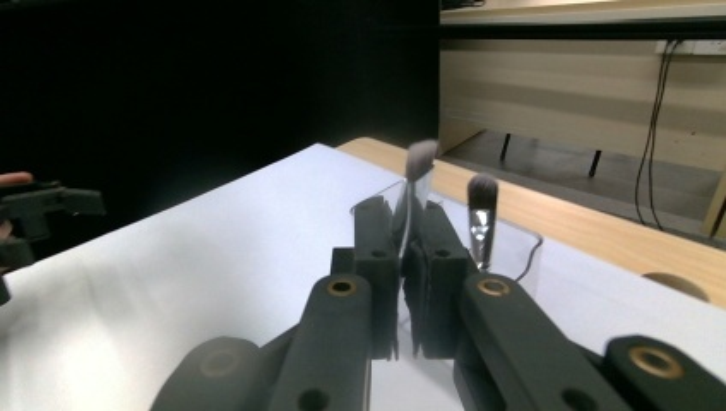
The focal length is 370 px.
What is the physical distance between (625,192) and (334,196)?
4.895ft

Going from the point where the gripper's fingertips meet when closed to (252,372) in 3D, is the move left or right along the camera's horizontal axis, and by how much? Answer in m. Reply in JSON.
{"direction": "left", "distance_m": 0.025}

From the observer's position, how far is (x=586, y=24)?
86.9cm

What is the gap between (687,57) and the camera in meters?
1.043

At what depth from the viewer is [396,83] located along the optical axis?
4.089 feet

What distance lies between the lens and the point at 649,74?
1124 mm

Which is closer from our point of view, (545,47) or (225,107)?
(225,107)

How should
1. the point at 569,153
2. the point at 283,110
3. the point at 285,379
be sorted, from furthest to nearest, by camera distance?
the point at 569,153 → the point at 283,110 → the point at 285,379

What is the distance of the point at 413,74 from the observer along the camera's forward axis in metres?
1.286

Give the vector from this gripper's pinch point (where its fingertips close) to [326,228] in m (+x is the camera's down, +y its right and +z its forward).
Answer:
(0.023, -0.052, 0.340)

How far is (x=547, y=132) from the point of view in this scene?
1450 mm

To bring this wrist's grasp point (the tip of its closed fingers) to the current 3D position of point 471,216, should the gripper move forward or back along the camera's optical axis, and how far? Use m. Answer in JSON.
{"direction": "forward", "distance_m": 0.143}

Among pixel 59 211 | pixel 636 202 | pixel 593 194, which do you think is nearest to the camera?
pixel 59 211

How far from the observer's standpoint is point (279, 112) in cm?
100.3

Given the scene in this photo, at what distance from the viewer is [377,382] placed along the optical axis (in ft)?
0.890

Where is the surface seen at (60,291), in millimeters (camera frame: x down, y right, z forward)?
(103, -353, 432)

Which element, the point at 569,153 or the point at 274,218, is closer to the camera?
the point at 274,218

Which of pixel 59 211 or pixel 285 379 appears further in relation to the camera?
pixel 59 211

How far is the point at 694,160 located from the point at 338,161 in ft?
3.914

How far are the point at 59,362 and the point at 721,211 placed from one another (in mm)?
1668

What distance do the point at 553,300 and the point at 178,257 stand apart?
1.338ft

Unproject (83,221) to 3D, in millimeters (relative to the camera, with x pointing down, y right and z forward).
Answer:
(37, -591, 782)

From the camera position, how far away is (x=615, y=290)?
0.304 meters

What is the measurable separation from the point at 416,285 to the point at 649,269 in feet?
1.218

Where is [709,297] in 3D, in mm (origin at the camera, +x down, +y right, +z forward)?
(78, 292, 311)

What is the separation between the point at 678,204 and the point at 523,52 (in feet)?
2.675

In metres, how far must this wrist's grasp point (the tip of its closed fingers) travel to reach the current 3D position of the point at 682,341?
0.275
